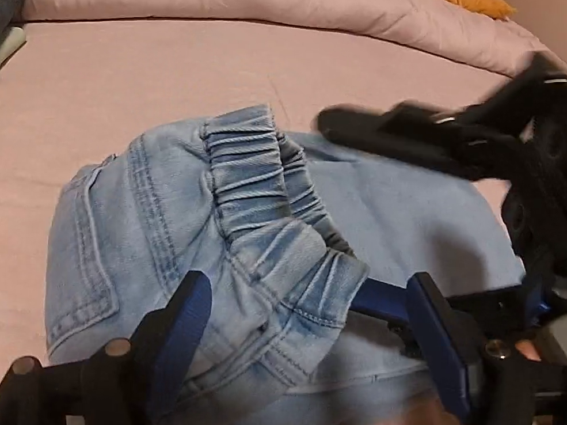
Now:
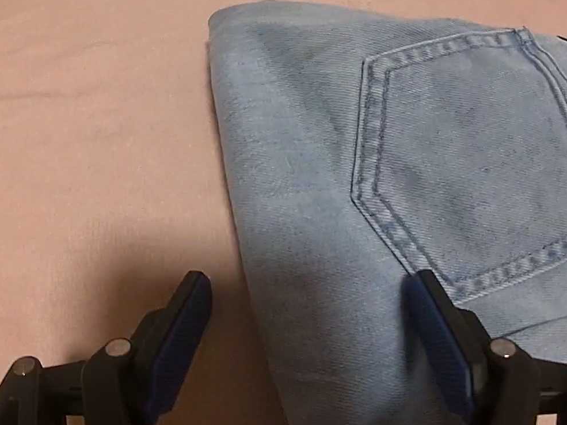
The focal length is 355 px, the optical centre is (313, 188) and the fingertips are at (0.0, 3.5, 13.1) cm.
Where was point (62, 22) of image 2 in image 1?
[72, 124]
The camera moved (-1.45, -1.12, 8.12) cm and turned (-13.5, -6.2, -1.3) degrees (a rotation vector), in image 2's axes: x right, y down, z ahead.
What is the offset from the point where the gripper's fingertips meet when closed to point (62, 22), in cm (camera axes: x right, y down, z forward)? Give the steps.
In image 1: (72, 124)
Lens distortion: too large to triangulate
Depth by eye ≈ 16.3 cm
Right of the camera ≈ -15.8 cm
Down from the camera ≈ -10.4 cm
From the fingertips = (right, down, depth) - fingertips = (-15.8, -10.4, 16.3) - (0.0, 3.5, 13.1) = (-15.8, -13.9, 3.2) cm
Between the fingers? no
